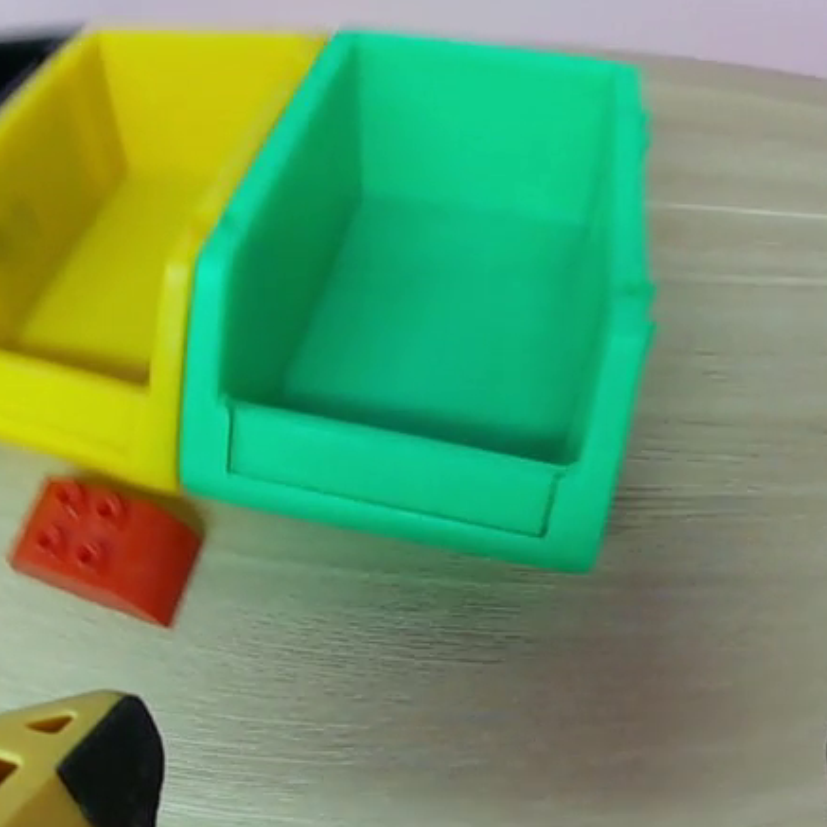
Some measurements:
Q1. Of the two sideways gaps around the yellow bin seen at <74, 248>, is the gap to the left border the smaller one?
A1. yes

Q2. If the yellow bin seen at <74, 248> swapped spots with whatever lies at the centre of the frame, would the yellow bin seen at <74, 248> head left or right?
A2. right

